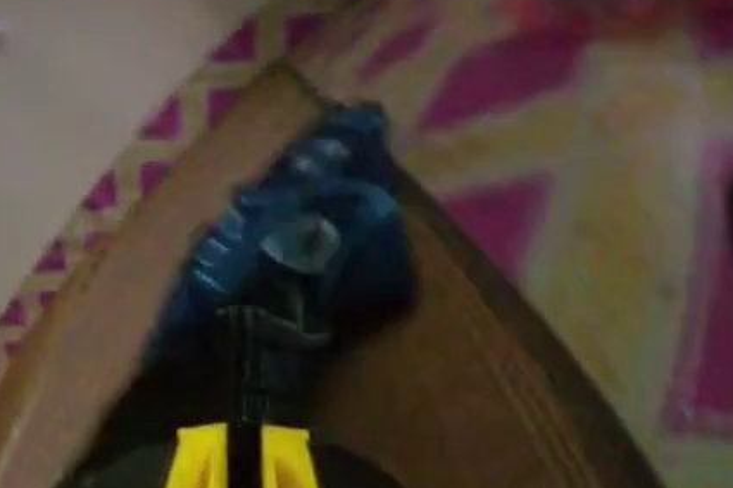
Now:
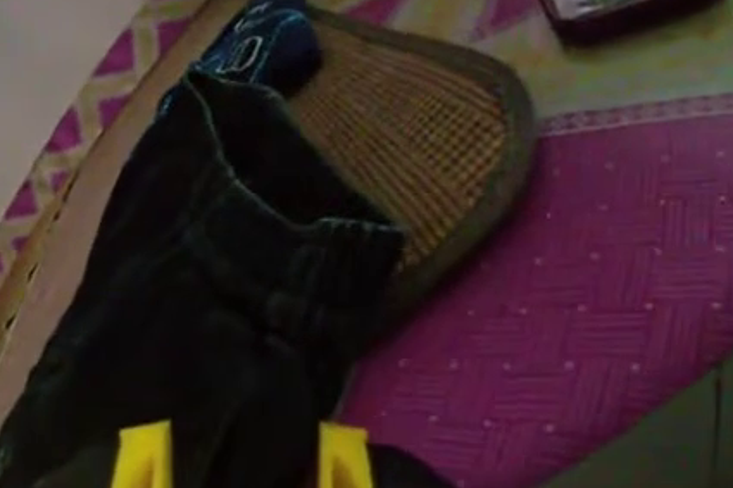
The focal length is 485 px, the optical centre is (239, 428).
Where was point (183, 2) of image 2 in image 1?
[237, 70]
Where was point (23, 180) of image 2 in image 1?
[55, 235]
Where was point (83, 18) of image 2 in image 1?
[131, 75]
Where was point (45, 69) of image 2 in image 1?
[88, 125]
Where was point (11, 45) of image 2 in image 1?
[54, 96]
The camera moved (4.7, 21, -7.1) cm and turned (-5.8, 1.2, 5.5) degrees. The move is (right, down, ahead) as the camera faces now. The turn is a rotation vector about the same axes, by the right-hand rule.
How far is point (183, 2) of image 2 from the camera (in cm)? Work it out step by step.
In image 1: (237, 70)
Lens distortion: too large to triangulate
Depth ~ 178.2 cm
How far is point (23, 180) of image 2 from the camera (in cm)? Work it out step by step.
In image 1: (55, 235)
Lens distortion: too large to triangulate
Depth ~ 240.6 cm
